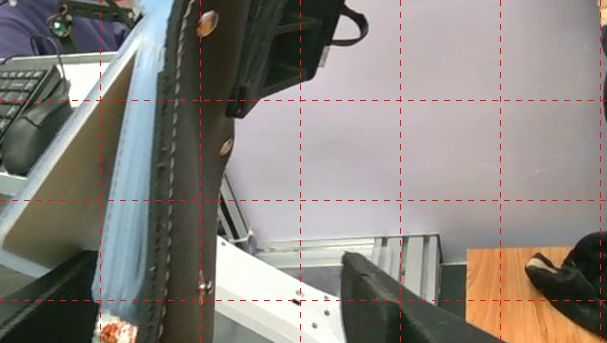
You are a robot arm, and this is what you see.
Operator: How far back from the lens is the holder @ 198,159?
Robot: 0.121 m.
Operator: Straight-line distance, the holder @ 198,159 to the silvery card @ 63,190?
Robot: 0.032 m.
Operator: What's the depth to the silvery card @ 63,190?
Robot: 0.120 m.
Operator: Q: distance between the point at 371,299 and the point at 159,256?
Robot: 0.045 m.
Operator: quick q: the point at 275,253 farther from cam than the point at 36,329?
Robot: Yes.
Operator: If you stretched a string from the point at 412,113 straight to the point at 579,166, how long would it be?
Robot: 0.209 m.
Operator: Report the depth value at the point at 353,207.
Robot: 0.824 m.
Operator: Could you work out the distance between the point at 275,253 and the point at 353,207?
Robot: 0.146 m.
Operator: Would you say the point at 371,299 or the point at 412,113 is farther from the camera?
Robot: The point at 412,113.
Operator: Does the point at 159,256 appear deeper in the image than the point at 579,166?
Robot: No.
